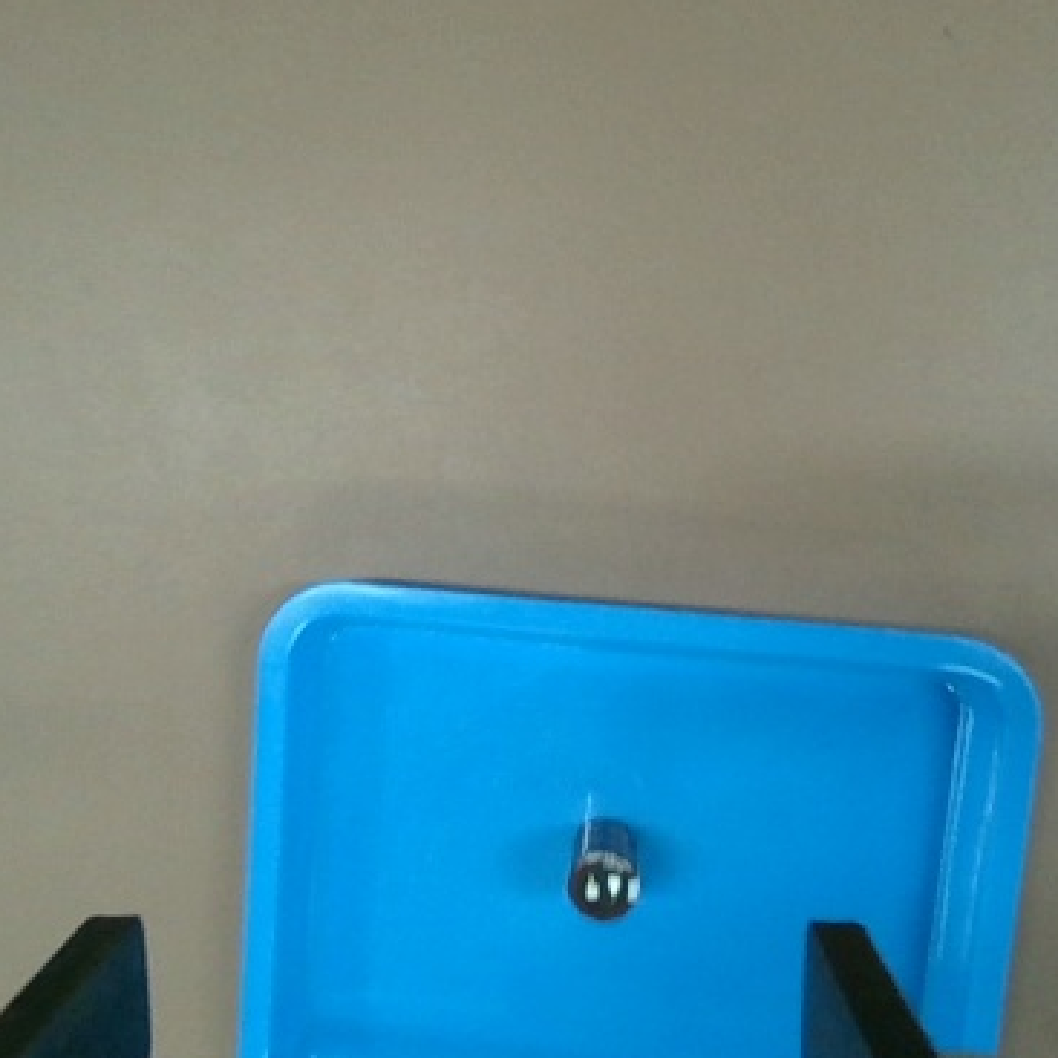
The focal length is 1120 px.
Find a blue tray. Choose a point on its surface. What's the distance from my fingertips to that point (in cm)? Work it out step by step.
Where the fingertips would meet: at (475, 982), depth ≈ 16.4 cm
Blue tray: at (425, 808), depth ≈ 51.6 cm
Ahead = object depth − fingertip depth = 51.6 − 16.4 = 35.2 cm
Right of the fingertips ≈ -4.5 cm
Down from the fingertips ≈ 5.2 cm
Straight-line distance = √(ahead² + right² + down²) = √(35.2² + (-4.5)² + 5.2²) = 35.9 cm
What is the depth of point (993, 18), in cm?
46.5
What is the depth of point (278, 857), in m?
0.49
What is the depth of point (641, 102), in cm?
47.8
